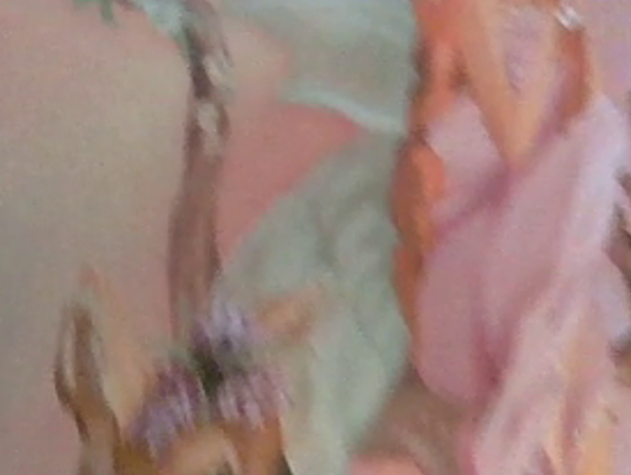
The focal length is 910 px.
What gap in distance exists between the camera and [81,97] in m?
0.087

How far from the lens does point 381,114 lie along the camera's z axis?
0.109 meters

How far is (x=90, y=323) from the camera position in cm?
8.8

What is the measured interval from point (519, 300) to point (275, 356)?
40mm

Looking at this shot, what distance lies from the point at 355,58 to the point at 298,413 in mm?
41

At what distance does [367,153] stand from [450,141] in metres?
0.014

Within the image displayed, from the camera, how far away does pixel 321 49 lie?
0.339 ft

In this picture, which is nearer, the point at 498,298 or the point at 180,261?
the point at 180,261

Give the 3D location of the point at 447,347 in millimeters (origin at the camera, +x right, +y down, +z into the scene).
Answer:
(17, 14, 116)

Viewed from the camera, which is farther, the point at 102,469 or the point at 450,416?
the point at 450,416

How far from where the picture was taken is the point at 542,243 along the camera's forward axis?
12.7 centimetres

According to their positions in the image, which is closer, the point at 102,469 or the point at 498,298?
the point at 102,469

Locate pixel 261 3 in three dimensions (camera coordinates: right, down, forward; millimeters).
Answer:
(-6, -26, 98)

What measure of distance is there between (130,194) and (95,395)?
0.77 inches

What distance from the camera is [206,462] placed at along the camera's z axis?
95 mm

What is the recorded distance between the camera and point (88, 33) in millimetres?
87

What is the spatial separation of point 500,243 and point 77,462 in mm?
62

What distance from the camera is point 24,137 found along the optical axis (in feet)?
0.274

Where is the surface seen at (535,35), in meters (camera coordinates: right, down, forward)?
(0.031, -0.028, 0.126)

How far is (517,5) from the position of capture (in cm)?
12.3

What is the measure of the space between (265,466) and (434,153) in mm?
43
